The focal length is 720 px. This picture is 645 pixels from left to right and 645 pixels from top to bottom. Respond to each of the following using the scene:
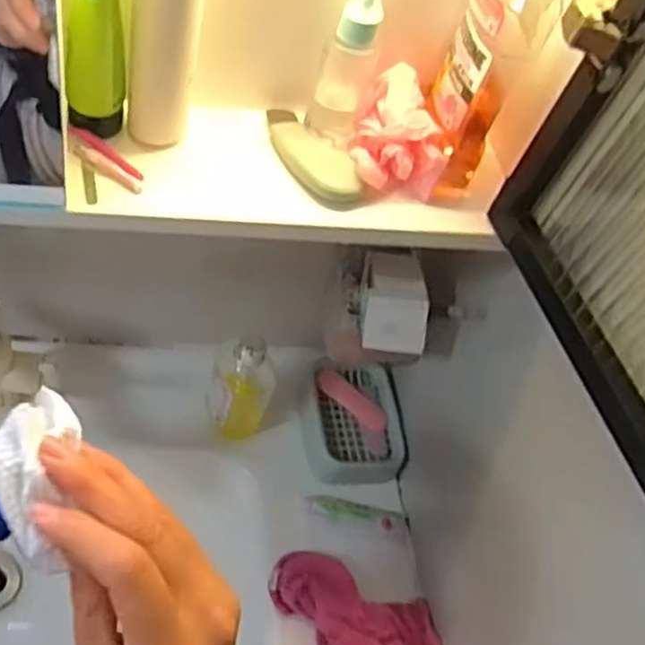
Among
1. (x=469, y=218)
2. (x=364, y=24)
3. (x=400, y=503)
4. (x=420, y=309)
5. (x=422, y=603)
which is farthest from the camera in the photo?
(x=400, y=503)

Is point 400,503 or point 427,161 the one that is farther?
point 400,503

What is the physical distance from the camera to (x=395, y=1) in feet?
1.605

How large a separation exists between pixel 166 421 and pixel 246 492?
0.107m

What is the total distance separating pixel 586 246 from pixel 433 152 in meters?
0.130

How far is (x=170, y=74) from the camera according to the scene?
0.412 meters

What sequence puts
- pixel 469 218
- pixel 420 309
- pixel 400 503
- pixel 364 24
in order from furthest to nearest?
pixel 400 503 > pixel 420 309 > pixel 469 218 > pixel 364 24

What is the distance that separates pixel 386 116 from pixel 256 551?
1.353 feet

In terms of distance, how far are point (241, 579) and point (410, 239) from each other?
363 millimetres

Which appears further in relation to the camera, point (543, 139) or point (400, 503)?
point (400, 503)

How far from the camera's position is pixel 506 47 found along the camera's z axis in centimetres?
45.3

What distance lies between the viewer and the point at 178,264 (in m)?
0.866

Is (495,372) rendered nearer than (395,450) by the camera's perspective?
Yes

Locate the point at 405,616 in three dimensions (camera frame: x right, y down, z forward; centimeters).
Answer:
(6.7, 26.0, 66.8)

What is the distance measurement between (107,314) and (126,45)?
499 mm

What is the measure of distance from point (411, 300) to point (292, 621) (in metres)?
0.299

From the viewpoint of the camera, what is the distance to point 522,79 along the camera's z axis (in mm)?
497

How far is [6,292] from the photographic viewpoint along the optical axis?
2.474ft

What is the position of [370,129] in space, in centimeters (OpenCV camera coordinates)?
(2.7, -12.1, 46.7)

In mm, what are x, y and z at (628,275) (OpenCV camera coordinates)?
(187, -30, 511)

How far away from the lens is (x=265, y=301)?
0.870 m

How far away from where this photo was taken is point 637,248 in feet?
1.626

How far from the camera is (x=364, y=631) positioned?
625 millimetres
